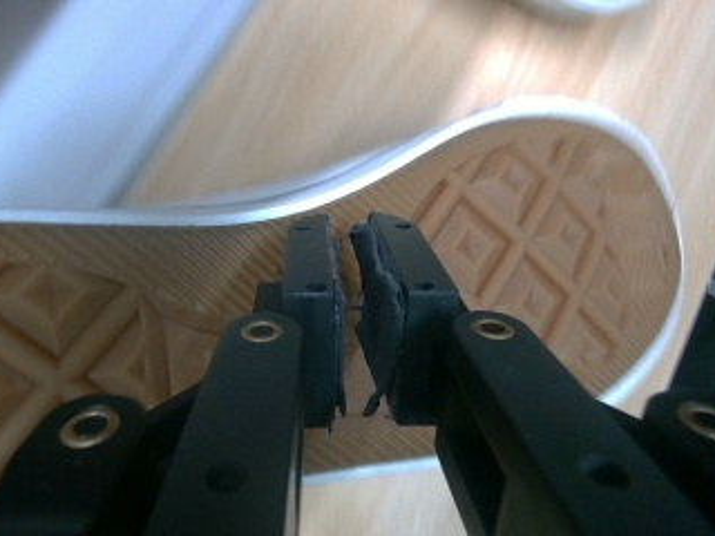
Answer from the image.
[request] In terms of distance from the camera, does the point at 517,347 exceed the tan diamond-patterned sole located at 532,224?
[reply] No
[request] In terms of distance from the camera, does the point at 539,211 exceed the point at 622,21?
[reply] No
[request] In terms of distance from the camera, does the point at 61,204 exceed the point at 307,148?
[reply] No
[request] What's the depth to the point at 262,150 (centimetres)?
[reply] Approximately 18.0 centimeters
